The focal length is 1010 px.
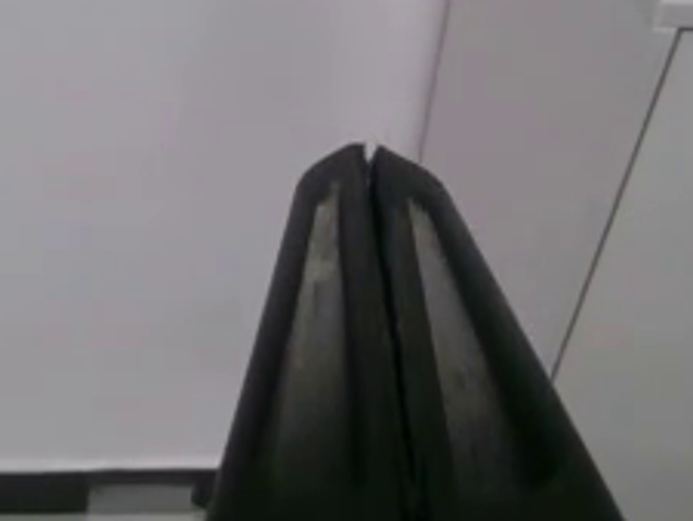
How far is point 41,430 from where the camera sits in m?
0.902

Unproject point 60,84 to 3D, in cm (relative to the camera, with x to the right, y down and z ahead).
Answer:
(-18.5, -11.3, 63.9)

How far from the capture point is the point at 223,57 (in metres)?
0.636

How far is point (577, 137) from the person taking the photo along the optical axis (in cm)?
41.1

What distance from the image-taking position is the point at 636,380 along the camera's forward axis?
0.458m

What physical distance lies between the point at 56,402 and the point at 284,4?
43.9cm

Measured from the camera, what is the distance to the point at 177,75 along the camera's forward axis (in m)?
0.644

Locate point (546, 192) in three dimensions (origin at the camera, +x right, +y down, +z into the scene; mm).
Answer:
(87, -30, 446)

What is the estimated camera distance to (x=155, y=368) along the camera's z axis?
0.853m

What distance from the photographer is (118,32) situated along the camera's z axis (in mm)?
615

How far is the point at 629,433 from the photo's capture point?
1.612ft

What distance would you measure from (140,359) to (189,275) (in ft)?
0.361

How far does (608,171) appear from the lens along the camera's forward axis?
37.8cm

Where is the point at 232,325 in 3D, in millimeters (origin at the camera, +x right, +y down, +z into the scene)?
(-93, 52, 819)

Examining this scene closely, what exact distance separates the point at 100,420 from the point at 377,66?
43.7cm

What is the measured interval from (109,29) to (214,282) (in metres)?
0.237
